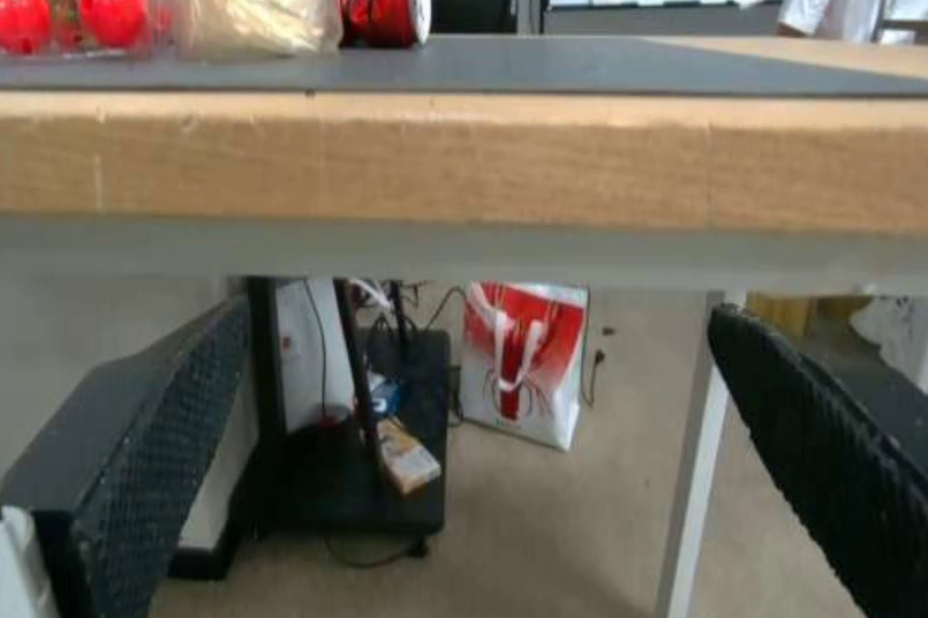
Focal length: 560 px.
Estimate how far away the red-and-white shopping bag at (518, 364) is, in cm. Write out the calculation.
Actual span ≈ 28.3 cm
Edge pixels: (462, 360), (580, 369)
Span in pixels = sqrt((580 - 462)^2 + (369 - 360)^2) = 118 px
Distance from the camera = focal length * actual span / span in pixels = 560 * 28.3 / 118 = 134.3 cm
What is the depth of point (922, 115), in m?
0.123
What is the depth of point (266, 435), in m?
1.078
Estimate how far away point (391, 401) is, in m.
1.328
